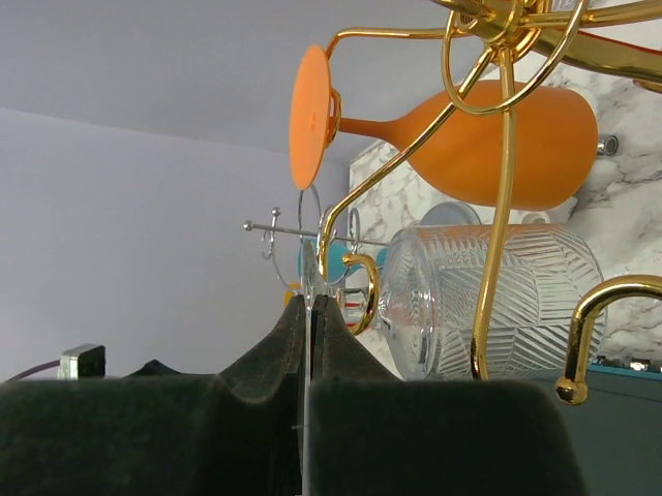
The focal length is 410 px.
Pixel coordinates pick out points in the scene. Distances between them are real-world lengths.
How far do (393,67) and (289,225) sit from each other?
0.465 metres

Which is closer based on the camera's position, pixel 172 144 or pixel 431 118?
pixel 431 118

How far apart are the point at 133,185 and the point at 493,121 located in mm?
814

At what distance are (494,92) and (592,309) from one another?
18.2 cm

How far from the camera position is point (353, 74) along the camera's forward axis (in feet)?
2.112

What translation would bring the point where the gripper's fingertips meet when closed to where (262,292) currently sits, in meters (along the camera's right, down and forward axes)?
(-0.160, 0.077, 0.787)

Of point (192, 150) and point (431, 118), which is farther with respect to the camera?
point (192, 150)

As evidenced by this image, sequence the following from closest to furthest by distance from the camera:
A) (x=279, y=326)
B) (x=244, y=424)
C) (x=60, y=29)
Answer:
1. (x=244, y=424)
2. (x=279, y=326)
3. (x=60, y=29)

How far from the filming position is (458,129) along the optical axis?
220mm

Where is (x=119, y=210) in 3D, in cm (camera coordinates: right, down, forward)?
(-44.5, -8.4, 83.5)

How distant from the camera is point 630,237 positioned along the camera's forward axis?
0.381m

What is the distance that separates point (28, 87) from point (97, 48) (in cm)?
21.7

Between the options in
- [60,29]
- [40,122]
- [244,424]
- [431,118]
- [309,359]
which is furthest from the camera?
[40,122]

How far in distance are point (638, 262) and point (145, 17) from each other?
63.6cm

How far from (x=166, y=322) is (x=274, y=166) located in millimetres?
431

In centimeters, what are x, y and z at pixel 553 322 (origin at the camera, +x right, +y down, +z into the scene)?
(8.6, 2.8, 15.7)

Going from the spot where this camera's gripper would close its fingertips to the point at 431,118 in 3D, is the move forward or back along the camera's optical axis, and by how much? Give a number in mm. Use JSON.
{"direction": "forward", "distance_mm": 75}

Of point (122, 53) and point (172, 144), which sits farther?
point (172, 144)

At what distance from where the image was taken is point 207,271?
0.893m

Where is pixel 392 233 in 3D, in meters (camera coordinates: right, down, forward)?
(0.112, -0.034, 0.781)

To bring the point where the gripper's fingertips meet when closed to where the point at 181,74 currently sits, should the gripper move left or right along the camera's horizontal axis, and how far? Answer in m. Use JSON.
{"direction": "left", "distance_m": 0.243}

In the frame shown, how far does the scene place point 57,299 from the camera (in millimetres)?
778

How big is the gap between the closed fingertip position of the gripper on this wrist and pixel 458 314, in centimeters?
5.2

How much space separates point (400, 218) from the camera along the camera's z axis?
0.762 m

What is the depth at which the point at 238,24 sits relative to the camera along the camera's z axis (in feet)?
1.756

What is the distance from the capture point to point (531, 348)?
15.9 centimetres

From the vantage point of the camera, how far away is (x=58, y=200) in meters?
0.794
